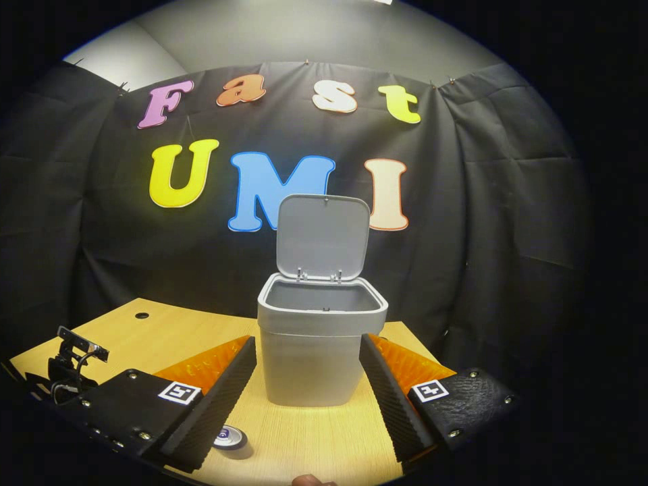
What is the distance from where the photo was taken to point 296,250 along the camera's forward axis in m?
0.46

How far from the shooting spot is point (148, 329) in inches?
17.77

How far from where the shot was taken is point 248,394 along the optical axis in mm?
335

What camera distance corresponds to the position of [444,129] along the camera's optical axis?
74.6cm

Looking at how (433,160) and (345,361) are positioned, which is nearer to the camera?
(345,361)

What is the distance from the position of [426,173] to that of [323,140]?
1.390 feet

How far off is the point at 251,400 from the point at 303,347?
0.24 metres

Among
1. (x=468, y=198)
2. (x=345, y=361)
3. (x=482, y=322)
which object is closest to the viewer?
(x=345, y=361)

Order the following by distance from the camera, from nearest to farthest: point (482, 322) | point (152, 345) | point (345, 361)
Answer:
point (345, 361), point (152, 345), point (482, 322)

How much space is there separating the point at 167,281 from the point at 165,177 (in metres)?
0.45

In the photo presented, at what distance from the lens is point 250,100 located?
64.1cm

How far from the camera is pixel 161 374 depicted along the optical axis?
0.06 meters

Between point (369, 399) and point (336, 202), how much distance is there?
0.51 metres

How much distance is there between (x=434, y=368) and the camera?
87mm

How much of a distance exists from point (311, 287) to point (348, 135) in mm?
625

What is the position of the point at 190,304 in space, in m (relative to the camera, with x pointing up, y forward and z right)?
(-0.265, 0.677, -0.510)

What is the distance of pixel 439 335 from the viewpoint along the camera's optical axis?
81.6 centimetres

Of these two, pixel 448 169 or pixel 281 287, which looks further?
pixel 448 169

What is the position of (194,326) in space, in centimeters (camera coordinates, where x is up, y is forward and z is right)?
(-31.4, 56.9, -42.5)

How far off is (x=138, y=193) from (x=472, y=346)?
1546 mm

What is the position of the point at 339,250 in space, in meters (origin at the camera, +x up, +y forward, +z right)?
(-0.018, 0.472, 0.035)

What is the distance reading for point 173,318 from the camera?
57.4 cm
